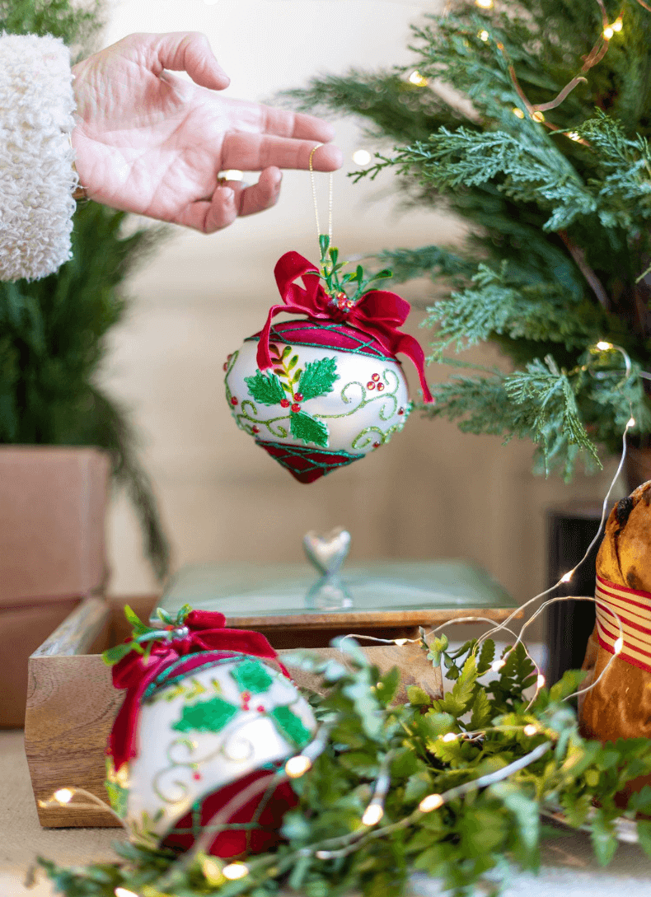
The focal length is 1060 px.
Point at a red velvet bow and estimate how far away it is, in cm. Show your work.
Position in the image: (359, 315)
Edges: (278, 288), (423, 354)
Size in the image = sqrt((423 - 278)^2 + (354 - 288)^2) = 159 px
Physical size: about 10.3 cm
Distance = focal length * physical size / size in the image = 1060 * 10.3 / 159 = 68.7 cm
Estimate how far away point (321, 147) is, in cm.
75.2
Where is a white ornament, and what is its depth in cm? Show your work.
Position in the image: (206, 739)
Edges: (116, 809), (287, 678)
Size in the image = sqrt((287 - 116)^2 + (809 - 678)^2) = 215 px
Physical size: about 10.3 cm
Distance = focal length * physical size / size in the image = 1060 * 10.3 / 215 = 50.8 cm
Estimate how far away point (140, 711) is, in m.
0.523
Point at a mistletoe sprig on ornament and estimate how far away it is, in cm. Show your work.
Position in the image: (344, 279)
Edges: (319, 245), (362, 293)
Size in the image = sqrt((362 - 319)^2 + (293 - 245)^2) = 64 px
Physical size: about 4.3 cm
Distance = focal length * physical size / size in the image = 1060 * 4.3 / 64 = 71.2 cm
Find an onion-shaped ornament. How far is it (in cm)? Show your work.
Position in the image: (204, 738)
Edges: (203, 613), (207, 852)
Size in the image = sqrt((207 - 203)^2 + (852 - 613)^2) = 239 px
Physical size: about 11.5 cm
Distance = focal length * physical size / size in the image = 1060 * 11.5 / 239 = 51.0 cm
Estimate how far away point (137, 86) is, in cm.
75.5
